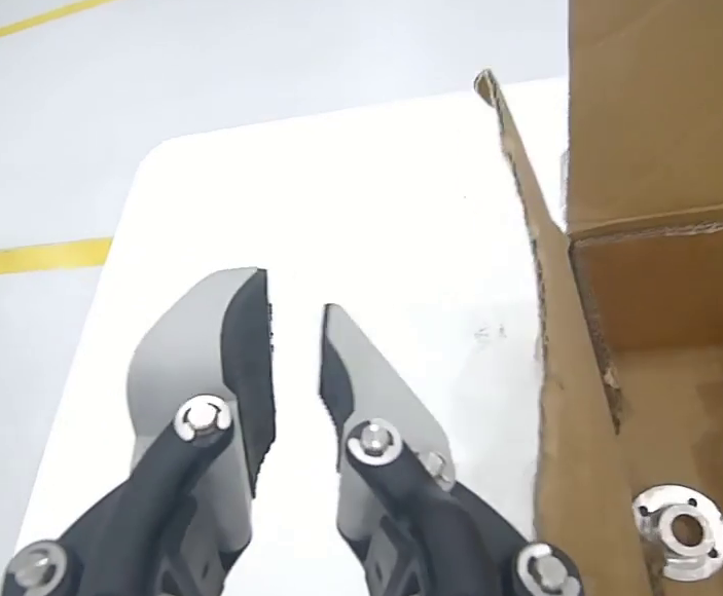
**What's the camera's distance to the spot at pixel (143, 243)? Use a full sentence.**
The spot at pixel (143, 243) has a depth from the camera of 524 mm.

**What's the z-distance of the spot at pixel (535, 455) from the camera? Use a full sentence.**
As far as I can tell, the spot at pixel (535, 455) is 358 mm from the camera.

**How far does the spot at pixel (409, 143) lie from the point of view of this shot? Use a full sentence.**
The distance from the camera to the spot at pixel (409, 143) is 512 mm.

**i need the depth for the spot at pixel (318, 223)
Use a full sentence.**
In camera coordinates, the spot at pixel (318, 223) has a depth of 488 mm.

